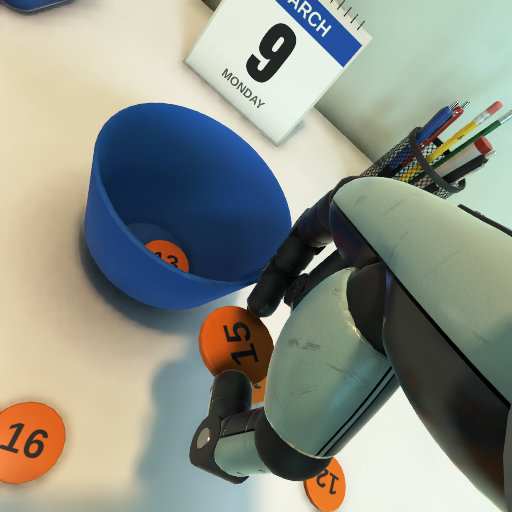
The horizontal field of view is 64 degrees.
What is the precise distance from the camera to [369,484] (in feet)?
0.985

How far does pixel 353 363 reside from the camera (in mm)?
87

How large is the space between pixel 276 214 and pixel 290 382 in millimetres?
176

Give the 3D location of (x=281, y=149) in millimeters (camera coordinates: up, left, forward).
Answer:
(116, -28, 447)

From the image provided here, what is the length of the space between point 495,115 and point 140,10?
41.2 centimetres

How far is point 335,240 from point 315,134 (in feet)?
1.368

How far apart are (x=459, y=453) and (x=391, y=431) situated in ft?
1.010

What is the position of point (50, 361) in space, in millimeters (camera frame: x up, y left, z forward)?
(-57, 110, 219)

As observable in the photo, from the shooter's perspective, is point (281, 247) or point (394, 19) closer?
point (281, 247)

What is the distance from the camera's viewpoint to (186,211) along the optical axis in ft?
0.979

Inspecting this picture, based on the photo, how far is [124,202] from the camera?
27.4 cm

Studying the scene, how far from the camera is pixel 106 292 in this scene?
256 millimetres

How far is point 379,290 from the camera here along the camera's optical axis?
8.6 cm

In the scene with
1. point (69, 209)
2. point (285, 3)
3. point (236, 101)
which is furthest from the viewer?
point (236, 101)

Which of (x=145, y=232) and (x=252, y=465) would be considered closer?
(x=252, y=465)

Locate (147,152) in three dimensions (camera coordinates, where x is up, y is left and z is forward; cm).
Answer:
(6.6, 6.9, 26.1)

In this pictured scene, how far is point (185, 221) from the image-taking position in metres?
0.300

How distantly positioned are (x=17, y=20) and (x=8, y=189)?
163 mm

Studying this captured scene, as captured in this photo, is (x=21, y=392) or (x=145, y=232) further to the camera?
(x=145, y=232)

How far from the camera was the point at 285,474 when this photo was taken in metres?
0.105

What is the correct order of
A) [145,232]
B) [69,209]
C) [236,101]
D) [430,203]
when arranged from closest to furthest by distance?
[430,203] < [69,209] < [145,232] < [236,101]

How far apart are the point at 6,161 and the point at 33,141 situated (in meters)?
0.026

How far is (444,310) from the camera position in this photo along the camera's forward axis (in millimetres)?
68
